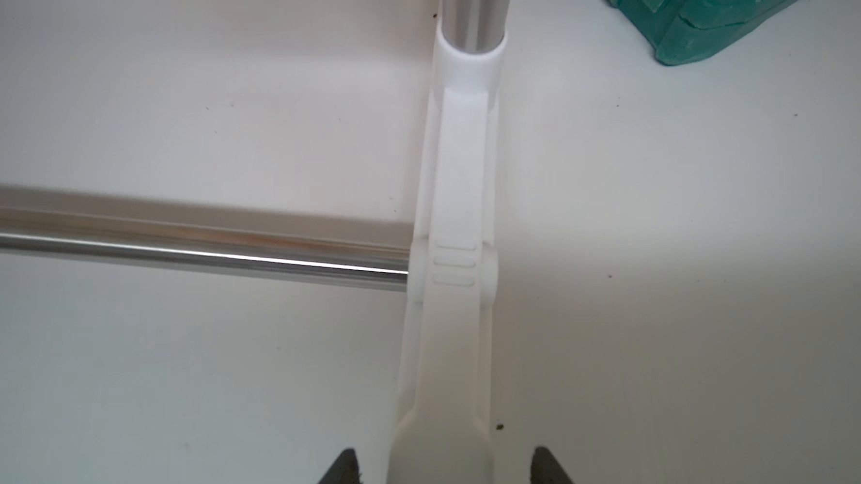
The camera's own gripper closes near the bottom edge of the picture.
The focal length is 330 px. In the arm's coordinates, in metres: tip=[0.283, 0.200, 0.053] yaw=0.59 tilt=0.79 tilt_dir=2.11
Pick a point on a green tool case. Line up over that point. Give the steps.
Green tool case: at (687, 29)
Spot straight below the gripper: (443, 468)
Error right in the picture ≈ 0.134 m
Error up in the picture ≈ 0.199 m
Picture right, in the arm's axes = (cos(yaw), sin(yaw)) = (cos(0.59), sin(0.59)) = (0.831, 0.556)
Picture up, in the arm's axes = (-sin(yaw), cos(yaw)) = (-0.556, 0.831)
Move = error right · picture right + error up · picture up = 0.134 · (0.831, 0.556) + 0.199 · (-0.556, 0.831) = (0.001, 0.240) m
New position = tip + move = (0.283, 0.200) + (0.001, 0.240) = (0.284, 0.440) m
Distance to move = √(0.001² + 0.240²) = 0.240 m
Lined up before moving (within 0.02 m)? 0.240 ≥ 0.02, so no
